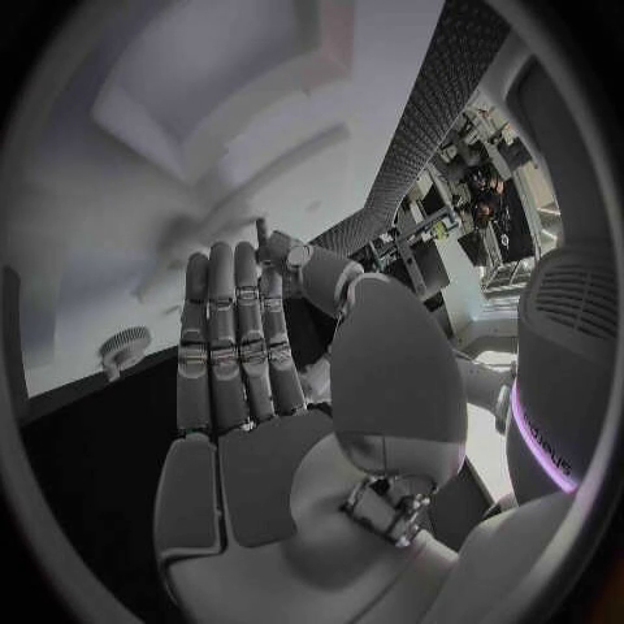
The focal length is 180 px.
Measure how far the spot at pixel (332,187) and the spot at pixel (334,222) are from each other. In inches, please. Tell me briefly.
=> Around 3.7 inches, point to point.
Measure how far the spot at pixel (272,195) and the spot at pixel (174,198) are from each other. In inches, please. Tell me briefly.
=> Around 2.5 inches, point to point.
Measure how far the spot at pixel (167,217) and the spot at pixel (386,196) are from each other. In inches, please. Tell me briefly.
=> Around 11.8 inches, point to point.
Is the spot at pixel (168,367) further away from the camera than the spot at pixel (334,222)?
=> Yes.
